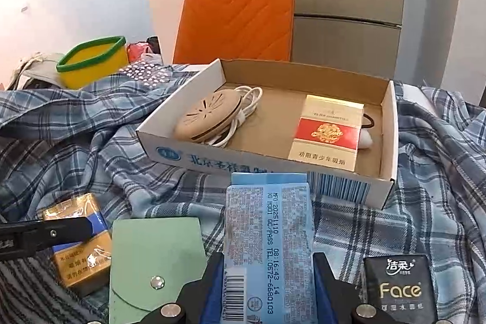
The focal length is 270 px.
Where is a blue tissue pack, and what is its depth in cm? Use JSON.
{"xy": [269, 304], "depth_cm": 9.9}
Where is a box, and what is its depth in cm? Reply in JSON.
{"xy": [252, 143], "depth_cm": 27.6}
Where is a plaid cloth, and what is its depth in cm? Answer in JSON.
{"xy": [44, 147], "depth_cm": 26.3}
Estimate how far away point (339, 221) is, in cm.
20.2
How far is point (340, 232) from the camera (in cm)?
19.9
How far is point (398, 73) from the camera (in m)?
1.37
